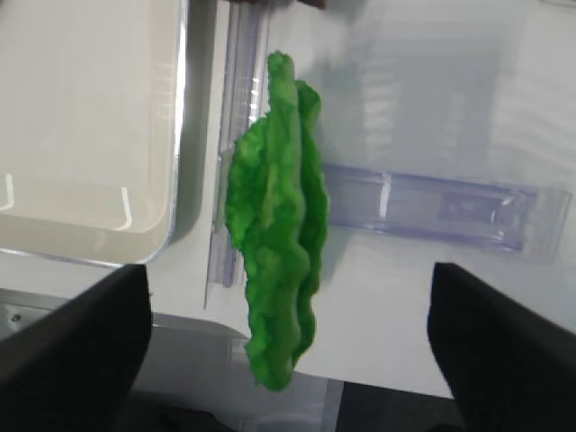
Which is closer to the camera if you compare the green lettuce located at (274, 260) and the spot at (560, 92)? The green lettuce located at (274, 260), it seems.
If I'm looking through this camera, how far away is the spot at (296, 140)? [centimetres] Roughly 12.6 cm.
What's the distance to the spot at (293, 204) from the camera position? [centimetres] It's 11.7 cm away.
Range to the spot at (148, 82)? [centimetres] About 22.6 cm from the camera.
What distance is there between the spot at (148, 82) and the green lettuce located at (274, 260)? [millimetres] Around 148 mm, point to point.
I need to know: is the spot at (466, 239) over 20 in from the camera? No.
